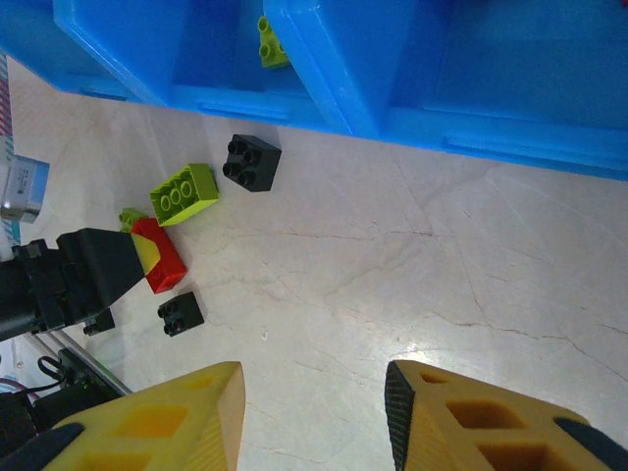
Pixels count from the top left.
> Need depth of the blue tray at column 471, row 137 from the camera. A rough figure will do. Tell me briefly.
The depth is 15 cm.
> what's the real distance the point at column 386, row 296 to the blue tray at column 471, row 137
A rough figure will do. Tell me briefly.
It comes to 12 cm.
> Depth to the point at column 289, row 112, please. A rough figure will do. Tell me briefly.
I'd estimate 19 cm.
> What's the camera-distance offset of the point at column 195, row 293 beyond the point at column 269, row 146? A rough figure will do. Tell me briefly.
It's 9 cm deeper.
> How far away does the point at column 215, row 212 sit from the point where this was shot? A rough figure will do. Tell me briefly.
About 32 cm.
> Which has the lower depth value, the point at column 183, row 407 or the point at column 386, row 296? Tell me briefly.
Closer: the point at column 183, row 407
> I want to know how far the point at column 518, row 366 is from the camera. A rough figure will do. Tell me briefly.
Approximately 20 cm.
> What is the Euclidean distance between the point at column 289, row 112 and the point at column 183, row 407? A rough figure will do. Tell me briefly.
approx 16 cm
